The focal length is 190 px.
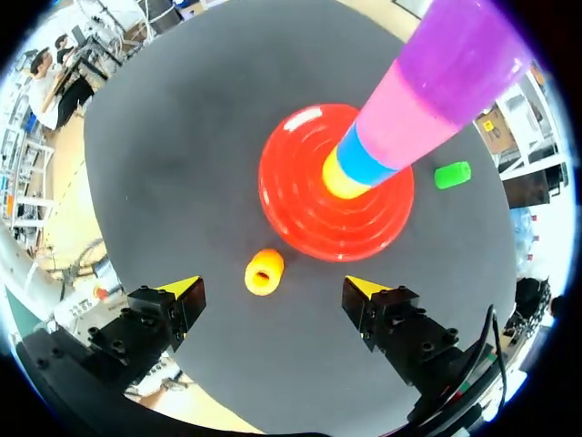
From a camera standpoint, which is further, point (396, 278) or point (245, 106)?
point (245, 106)

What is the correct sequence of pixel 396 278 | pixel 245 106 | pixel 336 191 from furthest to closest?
pixel 245 106 → pixel 396 278 → pixel 336 191

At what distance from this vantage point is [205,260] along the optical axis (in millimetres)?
198

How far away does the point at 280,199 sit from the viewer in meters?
0.176

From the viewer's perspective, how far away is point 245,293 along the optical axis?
0.194 metres

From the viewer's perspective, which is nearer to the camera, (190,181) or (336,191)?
(336,191)

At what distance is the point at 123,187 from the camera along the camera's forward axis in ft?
0.690

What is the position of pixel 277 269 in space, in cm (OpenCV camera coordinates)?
(-0.2, 4.7, 15.4)

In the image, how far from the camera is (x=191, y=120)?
0.692 ft

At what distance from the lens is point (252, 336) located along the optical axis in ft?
0.624

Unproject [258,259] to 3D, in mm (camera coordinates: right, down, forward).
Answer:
(-18, 39, 155)

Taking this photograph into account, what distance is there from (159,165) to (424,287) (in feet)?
1.241

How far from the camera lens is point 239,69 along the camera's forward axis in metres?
0.214

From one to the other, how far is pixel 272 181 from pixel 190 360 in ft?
0.884

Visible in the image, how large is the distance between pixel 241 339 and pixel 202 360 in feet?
0.267

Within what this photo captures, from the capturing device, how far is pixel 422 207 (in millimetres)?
191
